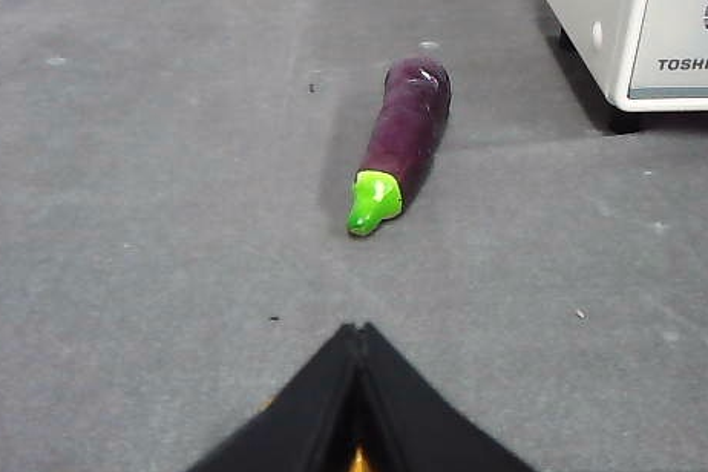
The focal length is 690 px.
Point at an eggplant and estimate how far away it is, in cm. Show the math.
Location: (414, 112)
Edges: (371, 139), (431, 158)
Apparent span = sqrt((431 - 371)^2 + (158 - 139)^2) = 63 px
True span: about 3.7 cm
Distance from the camera = focal length * true span / apparent span = 690 * 3.7 / 63 = 40.5 cm
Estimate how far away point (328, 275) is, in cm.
33.3
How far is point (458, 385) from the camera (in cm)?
27.3
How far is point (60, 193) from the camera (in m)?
0.402
